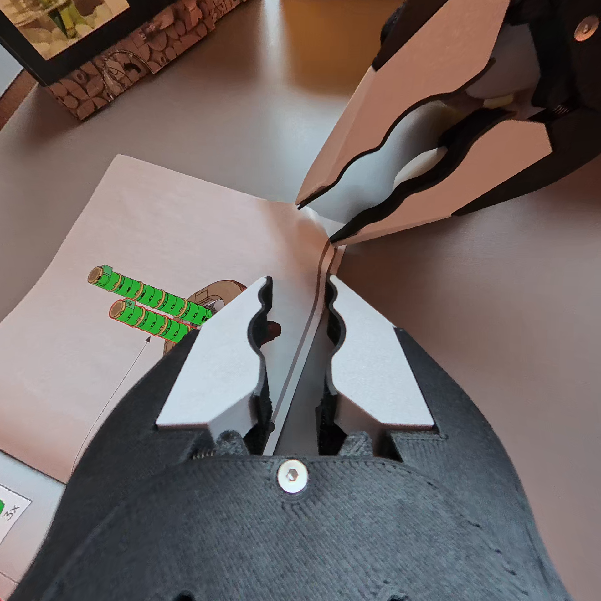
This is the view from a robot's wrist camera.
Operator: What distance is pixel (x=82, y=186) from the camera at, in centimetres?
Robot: about 17.6 centimetres
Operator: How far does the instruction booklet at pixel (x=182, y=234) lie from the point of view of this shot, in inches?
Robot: about 6.5 inches
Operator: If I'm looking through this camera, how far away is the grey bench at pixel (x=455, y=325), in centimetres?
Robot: about 14.7 centimetres
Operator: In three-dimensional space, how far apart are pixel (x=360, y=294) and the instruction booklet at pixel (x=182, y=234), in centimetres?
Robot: about 12.2 centimetres
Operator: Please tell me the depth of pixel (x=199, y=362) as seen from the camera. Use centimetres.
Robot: about 8.0 centimetres
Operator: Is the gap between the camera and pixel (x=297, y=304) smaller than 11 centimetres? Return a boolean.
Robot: false
